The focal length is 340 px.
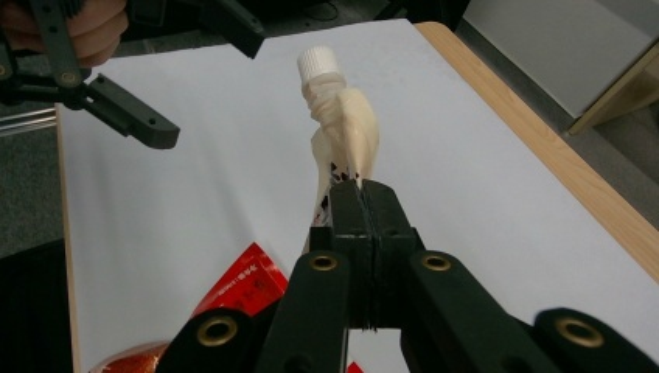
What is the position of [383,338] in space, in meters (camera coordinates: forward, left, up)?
(0.275, -0.045, -0.123)

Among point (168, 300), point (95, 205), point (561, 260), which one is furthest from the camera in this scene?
point (561, 260)

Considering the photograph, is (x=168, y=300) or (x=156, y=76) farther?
(x=156, y=76)

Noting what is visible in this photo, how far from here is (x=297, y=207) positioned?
0.334m

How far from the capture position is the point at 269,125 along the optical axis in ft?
1.282

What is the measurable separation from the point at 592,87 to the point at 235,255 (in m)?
1.453

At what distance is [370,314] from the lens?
8.3cm

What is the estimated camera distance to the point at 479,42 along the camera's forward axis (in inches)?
61.63

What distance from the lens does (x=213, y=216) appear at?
1.045 ft

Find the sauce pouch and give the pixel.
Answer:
(342, 135)

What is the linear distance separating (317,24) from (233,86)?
4.362 ft

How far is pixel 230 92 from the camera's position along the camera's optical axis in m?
0.414

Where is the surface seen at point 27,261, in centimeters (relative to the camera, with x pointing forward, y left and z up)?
(37.7, 33.9, -8.4)

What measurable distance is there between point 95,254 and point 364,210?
0.288m

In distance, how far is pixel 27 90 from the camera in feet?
0.484

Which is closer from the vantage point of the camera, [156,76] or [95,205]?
[95,205]

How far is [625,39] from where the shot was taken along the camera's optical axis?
1089 mm

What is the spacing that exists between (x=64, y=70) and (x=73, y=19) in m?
0.043
